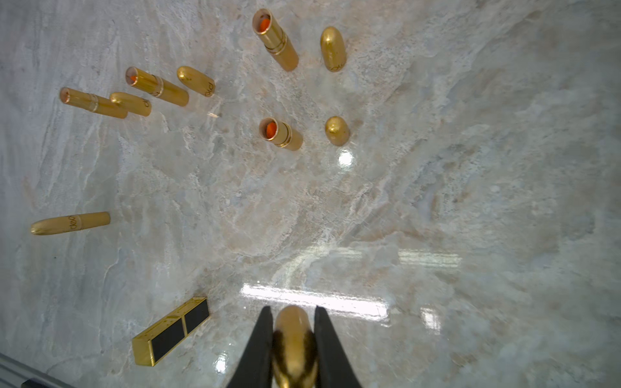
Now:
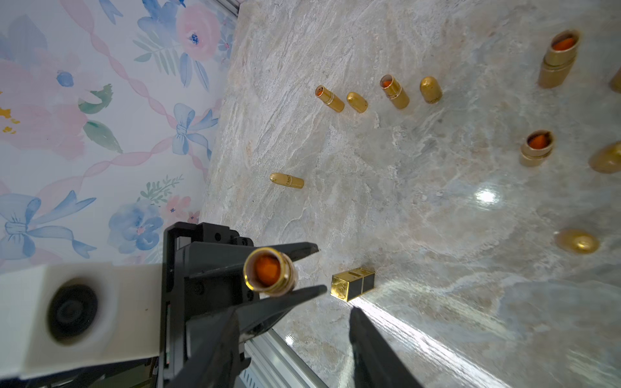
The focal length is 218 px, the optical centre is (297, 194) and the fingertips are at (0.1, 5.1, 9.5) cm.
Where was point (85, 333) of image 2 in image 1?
out of view
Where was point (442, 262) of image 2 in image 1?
[257, 264]
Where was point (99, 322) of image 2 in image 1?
out of view
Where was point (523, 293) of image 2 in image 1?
[317, 270]
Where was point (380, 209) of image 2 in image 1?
[193, 225]
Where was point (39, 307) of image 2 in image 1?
out of view
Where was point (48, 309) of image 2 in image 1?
out of view
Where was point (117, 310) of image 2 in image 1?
out of view
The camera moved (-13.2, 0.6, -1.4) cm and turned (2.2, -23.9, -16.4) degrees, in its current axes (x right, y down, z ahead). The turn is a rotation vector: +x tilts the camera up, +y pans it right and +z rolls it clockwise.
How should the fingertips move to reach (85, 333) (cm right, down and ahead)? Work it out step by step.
In image 1: out of view, so can't triangulate
Depth by eye: about 9.0 cm
Right of the camera: about -8.8 cm
Down from the camera: about 5.4 cm
From the fingertips = (right, down, depth) - fingertips = (-8.8, 5.4, 9.0) - (0.1, 5.1, 9.5) = (-8.9, 0.3, -0.5) cm
Between the fingers? no
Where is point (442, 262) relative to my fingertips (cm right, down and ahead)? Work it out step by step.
In image 1: (257, 264)
Lens distortion: small
Corrected for the turn = (257, 264) rotated by (-2.2, 23.9, 16.4) degrees = (328, 272)
Disparity in x = 328 - 442 = -114 px
Pixels from centre = 328 - 297 = 31 px
Depth = (focal length * move right - pixels from centre * move ahead) / disparity = (218 * (-13.2) - 31 * (-1.4)) / (-114) = (-2877.6 - (-43.4)) / (-114) = -2834.2 / (-114) = 24.9 cm
Right of the camera: about 16.7 cm
Down from the camera: about 7.3 cm
From the fingertips = (right, down, depth) - fingertips = (16.7, 7.3, 24.9) - (0.1, 5.1, 9.5) = (16.6, 2.2, 15.4) cm
Between the fingers? no
